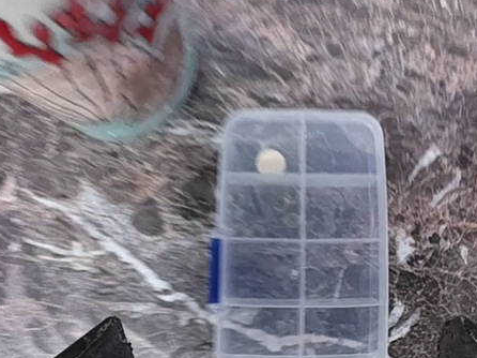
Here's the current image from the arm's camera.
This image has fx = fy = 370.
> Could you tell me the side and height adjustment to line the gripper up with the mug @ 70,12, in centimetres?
5.3 left, 8.7 up
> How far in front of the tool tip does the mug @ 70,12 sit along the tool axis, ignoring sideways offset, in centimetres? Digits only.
2.0
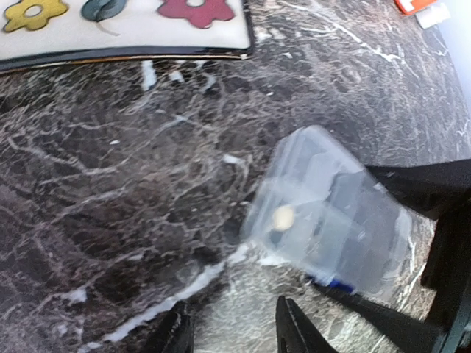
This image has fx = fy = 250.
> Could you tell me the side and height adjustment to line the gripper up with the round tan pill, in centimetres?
2.5 right, 1.7 up
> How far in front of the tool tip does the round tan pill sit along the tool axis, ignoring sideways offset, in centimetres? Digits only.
4.6
